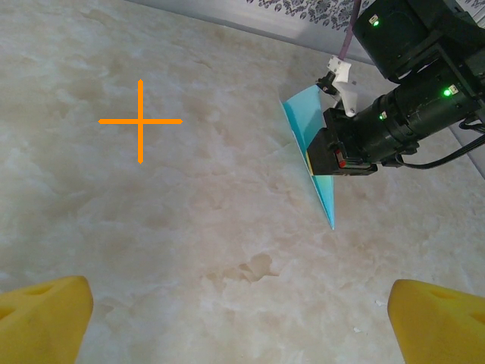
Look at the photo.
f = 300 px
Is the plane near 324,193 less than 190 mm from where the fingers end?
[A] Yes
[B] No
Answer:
B
